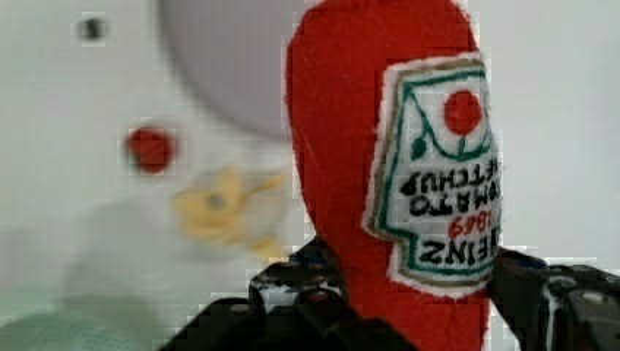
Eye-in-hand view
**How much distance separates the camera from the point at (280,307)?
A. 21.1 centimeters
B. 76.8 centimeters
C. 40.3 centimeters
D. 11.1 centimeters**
D.

